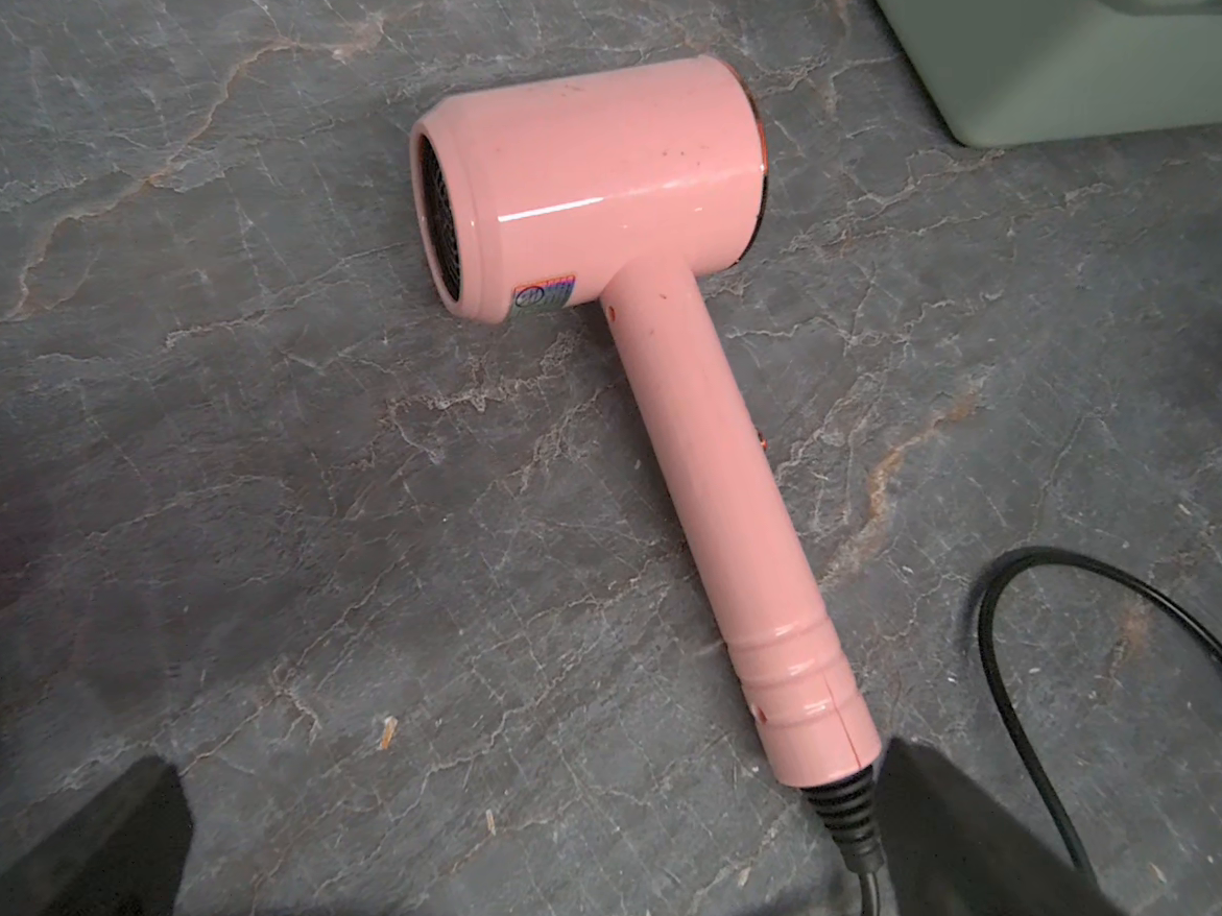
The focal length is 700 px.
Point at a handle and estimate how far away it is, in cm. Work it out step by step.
Pixel: (815, 726)
Edge pixels: (688, 540), (783, 502)
Apparent size = √((783 − 688)² + (540 − 502)²) = 102 px
Physical size ≈ 3.3 cm
Distance from the camera = focal length × physical size / apparent size = 700 × 3.3 / 102 = 22.6 cm
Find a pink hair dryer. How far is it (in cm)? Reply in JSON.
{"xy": [593, 187], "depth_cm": 22.8}
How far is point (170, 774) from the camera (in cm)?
8.6
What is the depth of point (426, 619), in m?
0.23
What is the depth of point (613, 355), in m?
0.28
